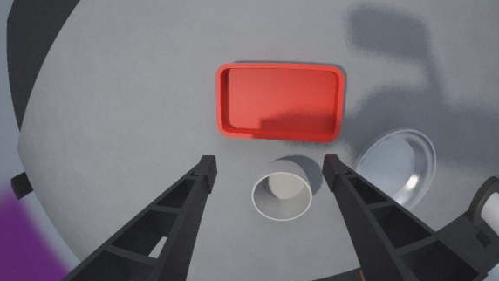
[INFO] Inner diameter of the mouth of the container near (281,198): 5.2 centimetres
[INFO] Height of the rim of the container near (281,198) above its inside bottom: 3.1 centimetres
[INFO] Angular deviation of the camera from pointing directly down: 22°
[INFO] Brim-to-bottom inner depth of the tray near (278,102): 1.3 centimetres
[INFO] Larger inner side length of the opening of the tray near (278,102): 10.2 centimetres
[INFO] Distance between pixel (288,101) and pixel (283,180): 8.1 centimetres
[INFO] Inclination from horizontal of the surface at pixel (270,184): 0°
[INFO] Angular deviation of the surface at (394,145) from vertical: 90°
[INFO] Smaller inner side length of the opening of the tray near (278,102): 5.8 centimetres
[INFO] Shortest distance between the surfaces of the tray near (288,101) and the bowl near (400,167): 2.8 centimetres
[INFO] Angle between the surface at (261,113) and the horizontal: 0°
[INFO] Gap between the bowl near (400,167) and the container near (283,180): 3.7 centimetres
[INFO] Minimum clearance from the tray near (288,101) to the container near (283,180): 2.3 centimetres
